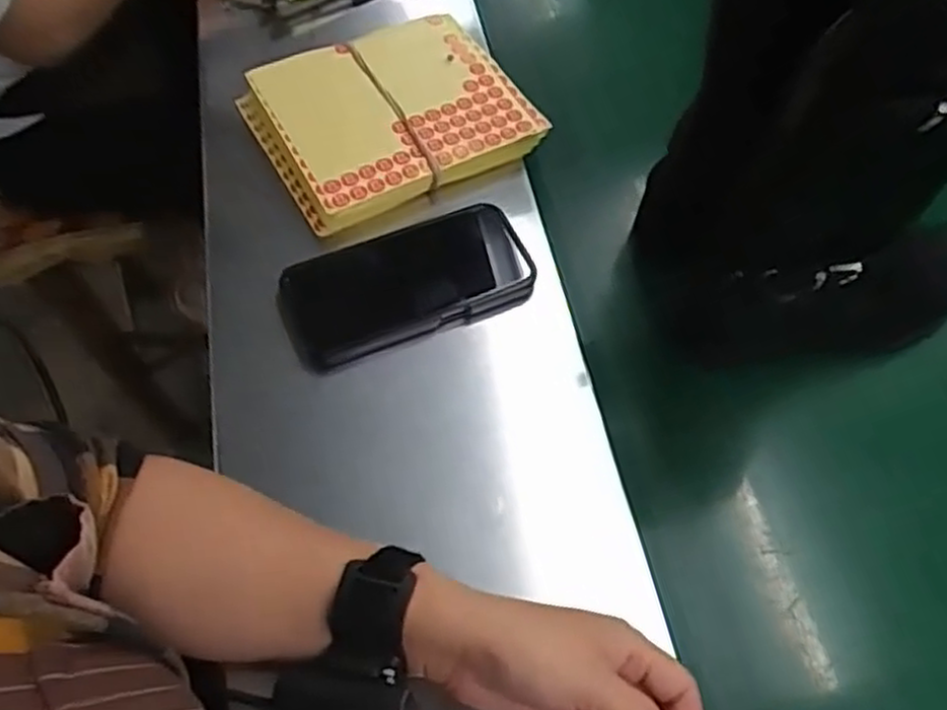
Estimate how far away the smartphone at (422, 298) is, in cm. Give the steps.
Edge pixels: (285, 330), (524, 245)
Actual size across the line of sight ≈ 17.6 cm
Apparent size = √((524 − 285)² + (330 − 245)²) = 254 px
Focal length ≈ 780 px
Distance from the camera = focal length × actual size ÷ apparent size = 780 × 17.6 ÷ 254 = 54.0 cm
